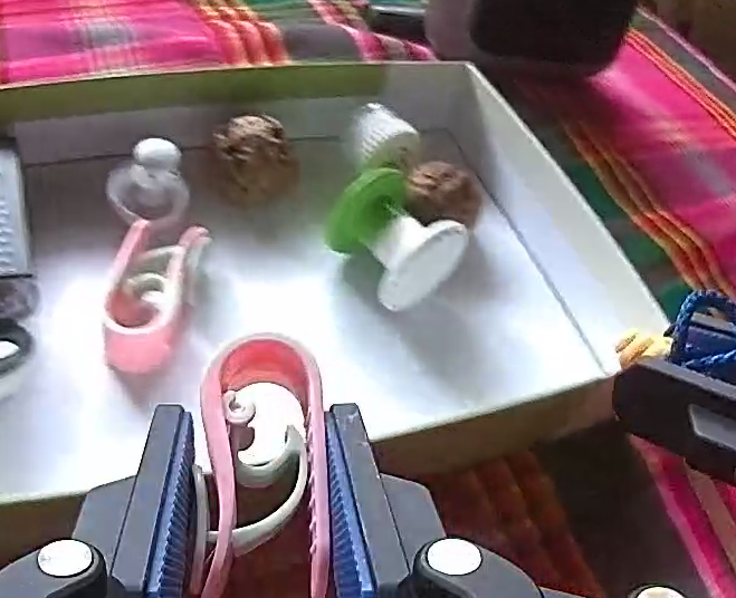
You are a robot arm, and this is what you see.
How far back from the lens is the surface at <615, 456>? I need it in inches.
Answer:
approx. 8.0in
Along the viewing direction, how far away is the surface at <456, 442>? I need it in inches.
Answer:
approx. 6.5in
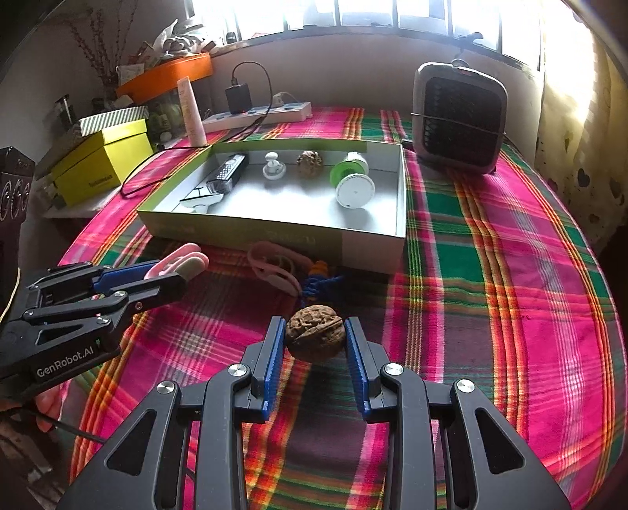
How far back from the lens is the surface at <170, 128>? I need it in inches.
Answer:
approx. 19.1in
Along the viewing direction, how far away is the surface at <191, 363>? I need it in inches.
Answer:
approx. 5.1in
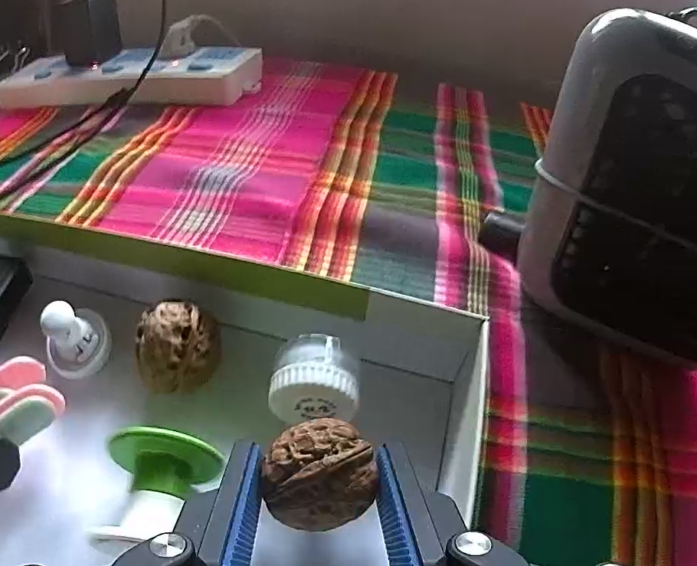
How far back from the lens is the surface at <316, 159>? I need it in inches.
Answer:
approx. 10.7in
Along the viewing direction, how far away is the surface at <199, 13>? I need it in inches.
Answer:
approx. 17.9in
